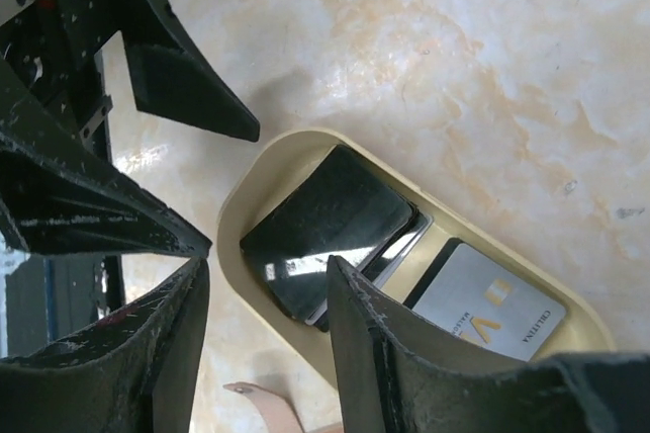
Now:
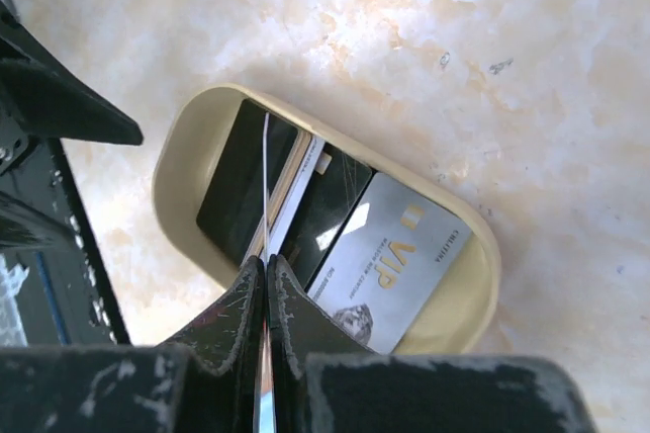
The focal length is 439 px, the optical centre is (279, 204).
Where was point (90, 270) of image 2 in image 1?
[104, 274]
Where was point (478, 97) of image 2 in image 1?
[597, 235]
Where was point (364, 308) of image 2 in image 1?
hidden
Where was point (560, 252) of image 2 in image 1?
hidden
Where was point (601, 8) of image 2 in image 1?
out of view
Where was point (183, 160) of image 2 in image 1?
[260, 202]
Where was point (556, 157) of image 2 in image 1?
out of view
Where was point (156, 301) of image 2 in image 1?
hidden
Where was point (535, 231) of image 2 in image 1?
hidden
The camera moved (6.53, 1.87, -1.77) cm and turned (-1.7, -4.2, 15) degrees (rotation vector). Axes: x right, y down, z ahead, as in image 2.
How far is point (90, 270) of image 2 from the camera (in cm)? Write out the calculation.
Same point in image 1: (104, 274)
Lens distortion: small
With the camera's turn undone = (104, 274) rotated by (1.7, 4.2, -15) degrees = (162, 297)
Parallax in x = 162 - 90 = 72 px
Pixels from centre = 162 - 279 = -117 px
Depth = (focal length * move right - pixels from centre * move ahead) / parallax = (439 * 6.53 - (-117) * (-1.77)) / 72 = (2866.67 - 207.09) / 72 = 2659.58 / 72 = 36.9 cm
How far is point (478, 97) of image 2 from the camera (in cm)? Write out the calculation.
Same point in image 1: (597, 235)
Lens distortion: small
With the camera's turn undone = (597, 235) rotated by (1.7, 4.2, -15) degrees = (644, 131)
Parallax in x = 644 - 478 = 166 px
Pixels from centre = 644 - 279 = 365 px
Depth = (focal length * move right - pixels from centre * move ahead) / parallax = (439 * 6.53 - 365 * (-1.77)) / 166 = (2866.67 - (-646.05)) / 166 = 3512.72 / 166 = 21.2 cm
